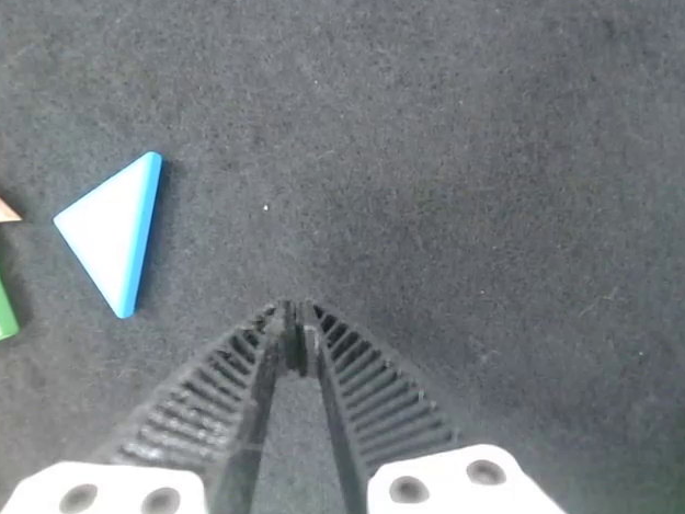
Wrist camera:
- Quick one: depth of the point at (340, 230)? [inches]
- about 5.6 inches
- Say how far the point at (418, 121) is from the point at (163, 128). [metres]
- about 0.074 metres
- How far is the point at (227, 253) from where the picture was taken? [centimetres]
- about 14.5 centimetres
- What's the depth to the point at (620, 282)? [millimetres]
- about 139 millimetres
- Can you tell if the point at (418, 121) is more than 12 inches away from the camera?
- no
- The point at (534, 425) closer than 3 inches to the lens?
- no
